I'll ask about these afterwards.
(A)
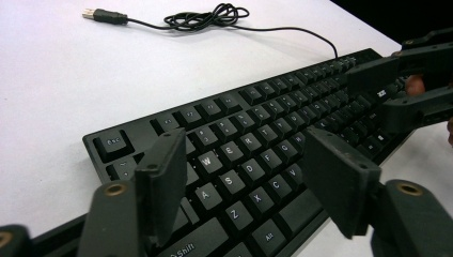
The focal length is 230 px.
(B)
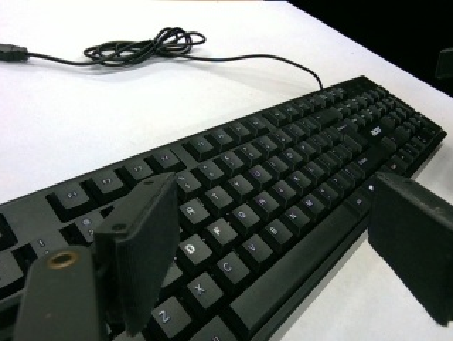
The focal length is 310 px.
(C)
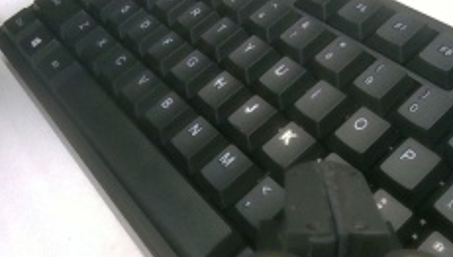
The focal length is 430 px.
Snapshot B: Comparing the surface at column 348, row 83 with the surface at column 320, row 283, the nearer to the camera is the surface at column 320, row 283.
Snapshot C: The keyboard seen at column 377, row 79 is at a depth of 139 mm.
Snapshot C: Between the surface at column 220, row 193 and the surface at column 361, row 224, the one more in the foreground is the surface at column 361, row 224.
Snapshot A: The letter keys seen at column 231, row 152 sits 164 mm from the camera.
